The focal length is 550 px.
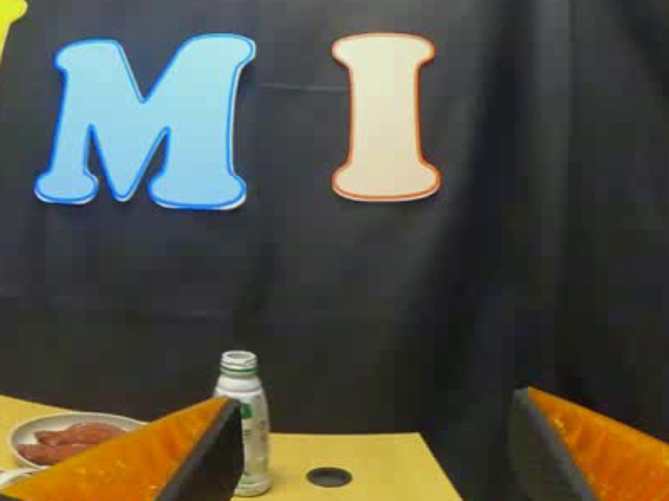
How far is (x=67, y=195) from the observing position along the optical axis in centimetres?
78.7

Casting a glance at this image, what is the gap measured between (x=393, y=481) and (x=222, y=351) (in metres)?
0.34

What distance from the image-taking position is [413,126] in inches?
32.10

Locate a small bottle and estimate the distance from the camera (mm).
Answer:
(255, 426), 554 mm

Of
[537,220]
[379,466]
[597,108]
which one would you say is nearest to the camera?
[379,466]

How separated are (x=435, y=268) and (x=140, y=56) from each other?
60.6cm

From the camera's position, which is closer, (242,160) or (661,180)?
(661,180)

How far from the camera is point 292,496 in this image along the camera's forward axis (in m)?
0.54

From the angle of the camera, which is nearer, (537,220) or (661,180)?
(661,180)

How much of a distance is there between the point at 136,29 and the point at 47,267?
46.2 centimetres

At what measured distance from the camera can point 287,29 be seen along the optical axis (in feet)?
2.67

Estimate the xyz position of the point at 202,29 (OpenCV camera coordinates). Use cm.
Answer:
(-22.3, -40.3, 80.5)

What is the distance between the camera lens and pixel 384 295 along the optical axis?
81.0 centimetres

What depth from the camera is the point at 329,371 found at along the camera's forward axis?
80.5cm

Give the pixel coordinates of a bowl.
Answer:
(74, 436)

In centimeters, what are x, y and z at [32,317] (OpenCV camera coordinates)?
(-48.0, 13.6, 78.0)

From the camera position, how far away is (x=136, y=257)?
79.2 cm

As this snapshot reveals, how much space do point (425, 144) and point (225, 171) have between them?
30.7 cm

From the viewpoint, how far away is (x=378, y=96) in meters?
0.81
